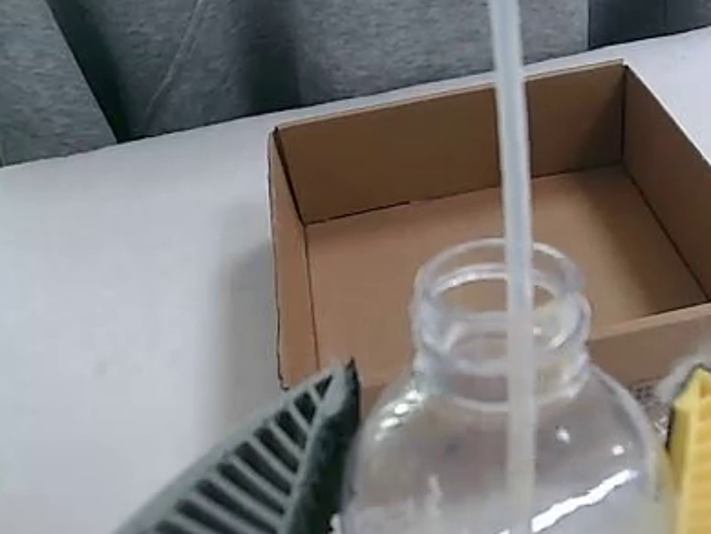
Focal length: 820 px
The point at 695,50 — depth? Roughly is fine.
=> About 51 cm.
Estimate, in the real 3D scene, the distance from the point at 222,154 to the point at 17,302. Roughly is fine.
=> About 14 cm.
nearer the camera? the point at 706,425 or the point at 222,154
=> The point at 706,425.
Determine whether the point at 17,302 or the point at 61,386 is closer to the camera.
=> The point at 61,386.
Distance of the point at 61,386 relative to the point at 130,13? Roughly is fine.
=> About 22 cm.
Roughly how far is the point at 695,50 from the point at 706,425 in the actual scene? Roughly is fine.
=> About 46 cm.
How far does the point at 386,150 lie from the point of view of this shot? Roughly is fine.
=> About 40 cm.
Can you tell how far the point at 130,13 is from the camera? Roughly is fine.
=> About 48 cm.
